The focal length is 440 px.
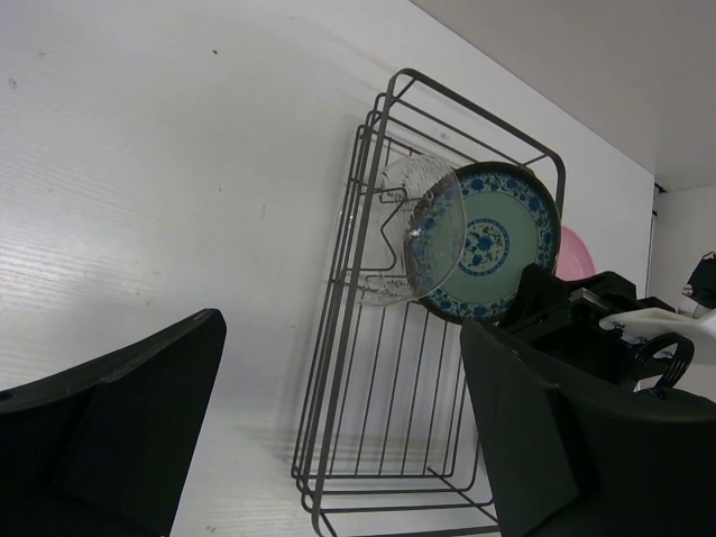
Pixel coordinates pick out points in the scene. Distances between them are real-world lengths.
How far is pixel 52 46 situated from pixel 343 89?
0.269 metres

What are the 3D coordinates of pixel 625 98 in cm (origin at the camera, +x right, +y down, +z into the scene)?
(39.3, -24.9, 64.2)

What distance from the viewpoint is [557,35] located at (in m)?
0.552

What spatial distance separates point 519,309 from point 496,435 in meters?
0.229

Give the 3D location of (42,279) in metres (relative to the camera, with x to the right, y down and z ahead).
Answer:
(-0.246, 0.008, 0.339)

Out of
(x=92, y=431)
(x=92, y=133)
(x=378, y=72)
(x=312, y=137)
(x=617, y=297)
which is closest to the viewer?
(x=92, y=431)

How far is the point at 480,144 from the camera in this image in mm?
576

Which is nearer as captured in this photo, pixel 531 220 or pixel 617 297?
pixel 617 297

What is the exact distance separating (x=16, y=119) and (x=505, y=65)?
580mm

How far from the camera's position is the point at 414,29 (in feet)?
1.795

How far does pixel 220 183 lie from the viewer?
0.414 meters

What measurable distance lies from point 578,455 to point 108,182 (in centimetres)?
39.7

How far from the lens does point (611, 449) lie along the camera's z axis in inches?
2.40

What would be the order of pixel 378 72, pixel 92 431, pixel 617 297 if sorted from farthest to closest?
pixel 378 72, pixel 617 297, pixel 92 431

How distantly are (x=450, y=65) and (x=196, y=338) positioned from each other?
55.7 cm

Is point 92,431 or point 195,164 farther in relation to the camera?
point 195,164

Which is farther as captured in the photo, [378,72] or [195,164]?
[378,72]

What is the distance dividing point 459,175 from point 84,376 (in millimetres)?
376

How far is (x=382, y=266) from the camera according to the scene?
43.1cm

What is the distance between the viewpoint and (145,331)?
0.375 m

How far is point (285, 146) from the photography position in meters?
0.451

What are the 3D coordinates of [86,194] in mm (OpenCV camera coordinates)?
(-221, -60, 357)

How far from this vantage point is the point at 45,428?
0.067m
